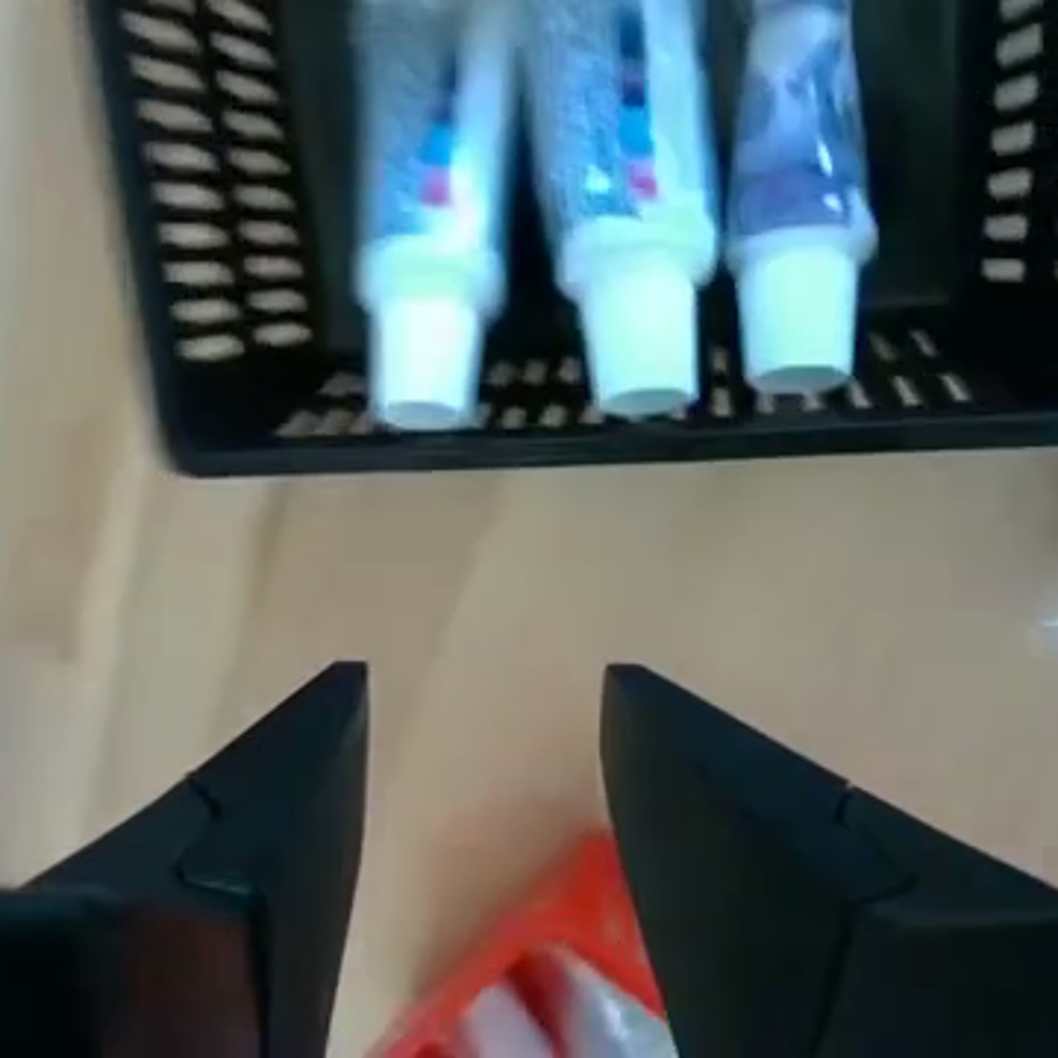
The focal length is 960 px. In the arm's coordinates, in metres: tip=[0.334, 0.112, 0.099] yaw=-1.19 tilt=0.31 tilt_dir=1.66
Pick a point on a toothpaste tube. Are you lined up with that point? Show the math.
Toothpaste tube: pixel (800, 221)
Spot straight below the gripper: (586, 505)
Offset right in the picture ~ 0.034 m
Offset up in the picture ~ 0.055 m
Picture right, in the arm's axes = (cos(yaw), sin(yaw)) = (cos(-1.19), sin(-1.19)) = (0.372, -0.928)
Picture up, in the arm's axes = (-sin(yaw), cos(yaw)) = (0.928, 0.372)
Move = offset right * picture right + offset up * picture up = 0.034 * (0.372, -0.928) + 0.055 * (0.928, 0.372) = (0.064, -0.011) m
New position = tip + move = (0.334, 0.112) + (0.064, -0.011) = (0.398, 0.101) m
Length of the move = sqrt(0.064**2 + (-0.011)**2) = 0.065 m
Lined up (within 0.02 m)? 0.065 >= 0.02, so no
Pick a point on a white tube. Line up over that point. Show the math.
White tube: pixel (448, 239)
Spot straight below the gripper: (586, 505)
Offset right in the picture ~ -0.018 m
Offset up in the picture ~ 0.054 m
Picture right, in the arm's axes = (cos(yaw), sin(yaw)) = (cos(-1.19), sin(-1.19)) = (0.372, -0.928)
Picture up, in the arm's axes = (-sin(yaw), cos(yaw)) = (0.928, 0.372)
Move = offset right * picture right + offset up * picture up = -0.018 * (0.372, -0.928) + 0.054 * (0.928, 0.372) = (0.043, 0.037) m
New position = tip + move = (0.334, 0.112) + (0.043, 0.037) = (0.377, 0.149) m
Length of the move = sqrt(0.043**2 + 0.037**2) = 0.057 m
Lined up before the move (within 0.02 m)? 0.057 >= 0.02, so no
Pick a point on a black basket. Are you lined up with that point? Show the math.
Black basket: pixel (1035, 98)
Spot straight below the gripper: (586, 505)
Offset right in the picture ~ 0.067 m
Offset up in the picture ~ 0.074 m
Picture right, in the arm's axes = (cos(yaw), sin(yaw)) = (cos(-1.19), sin(-1.19)) = (0.372, -0.928)
Picture up, in the arm's axes = (-sin(yaw), cos(yaw)) = (0.928, 0.372)
Move = offset right * picture right + offset up * picture up = 0.067 * (0.372, -0.928) + 0.074 * (0.928, 0.372) = (0.094, -0.035) m
New position = tip + move = (0.334, 0.112) + (0.094, -0.035) = (0.428, 0.077) m
Length of the move = sqrt(0.094**2 + (-0.035)**2) = 0.100 m
Lined up (within 0.02 m)? 0.100 >= 0.02, so no
